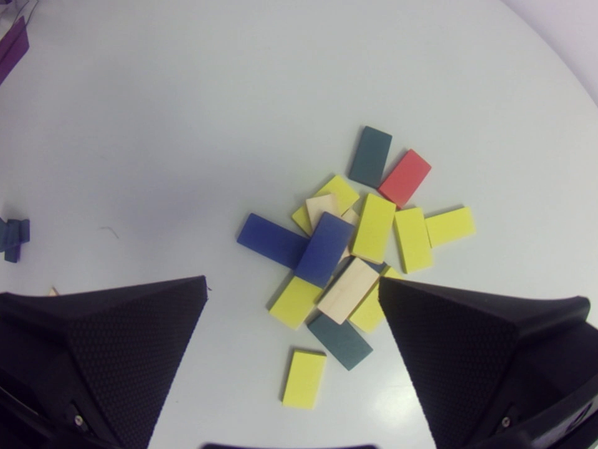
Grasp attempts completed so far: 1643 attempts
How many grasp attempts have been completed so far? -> 1643 attempts
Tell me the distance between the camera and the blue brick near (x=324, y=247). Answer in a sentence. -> That's 16.7 cm.
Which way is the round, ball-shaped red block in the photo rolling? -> The red block is rectangular, not round
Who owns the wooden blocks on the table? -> Can't tell from the photo
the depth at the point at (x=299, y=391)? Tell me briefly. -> 16.2 cm, roughly.
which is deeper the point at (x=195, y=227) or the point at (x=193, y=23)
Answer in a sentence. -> The more distant is the point at (x=193, y=23).
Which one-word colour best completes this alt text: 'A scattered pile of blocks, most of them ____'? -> Yellow
